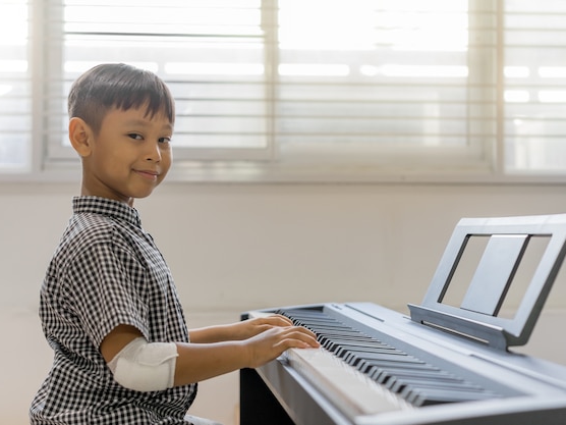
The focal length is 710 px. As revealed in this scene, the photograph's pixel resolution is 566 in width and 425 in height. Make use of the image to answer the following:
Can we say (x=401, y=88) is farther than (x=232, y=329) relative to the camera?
Yes

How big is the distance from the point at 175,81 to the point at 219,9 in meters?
0.28

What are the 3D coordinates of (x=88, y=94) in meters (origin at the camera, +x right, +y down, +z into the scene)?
(-0.36, -0.22, 1.29)

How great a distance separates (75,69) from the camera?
2.33 m

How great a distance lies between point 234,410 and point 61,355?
1.07m

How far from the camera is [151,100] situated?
127 centimetres

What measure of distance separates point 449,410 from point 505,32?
194 cm

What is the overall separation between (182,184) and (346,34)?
744 millimetres

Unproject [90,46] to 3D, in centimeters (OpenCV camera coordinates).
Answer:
(-63, -54, 232)

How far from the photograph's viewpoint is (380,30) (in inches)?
94.3

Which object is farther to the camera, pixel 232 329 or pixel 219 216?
pixel 219 216

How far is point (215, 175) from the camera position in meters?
2.31

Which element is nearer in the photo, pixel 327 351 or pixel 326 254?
pixel 327 351

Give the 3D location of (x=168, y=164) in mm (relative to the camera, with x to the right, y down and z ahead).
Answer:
(-216, -90, 1340)

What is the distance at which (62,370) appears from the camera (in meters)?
1.20

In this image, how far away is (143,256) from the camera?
122 cm

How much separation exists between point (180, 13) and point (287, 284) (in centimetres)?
96

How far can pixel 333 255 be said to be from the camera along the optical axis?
2354 millimetres

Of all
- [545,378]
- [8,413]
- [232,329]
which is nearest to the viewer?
[545,378]

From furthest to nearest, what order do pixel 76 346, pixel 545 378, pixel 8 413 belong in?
pixel 8 413, pixel 76 346, pixel 545 378

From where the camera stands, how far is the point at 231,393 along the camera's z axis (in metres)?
2.24

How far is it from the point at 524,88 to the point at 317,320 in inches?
51.0

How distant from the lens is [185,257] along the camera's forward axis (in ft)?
7.56
